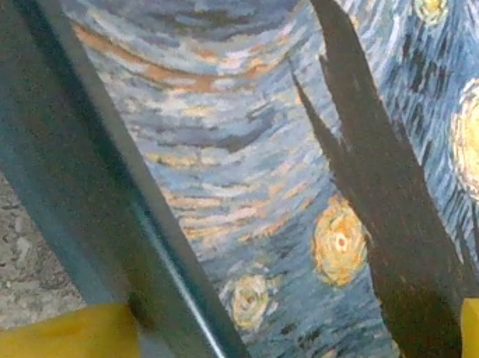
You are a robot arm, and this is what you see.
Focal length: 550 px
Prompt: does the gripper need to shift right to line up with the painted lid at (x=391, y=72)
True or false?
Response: true

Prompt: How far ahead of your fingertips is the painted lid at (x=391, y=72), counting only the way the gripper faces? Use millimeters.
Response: 6

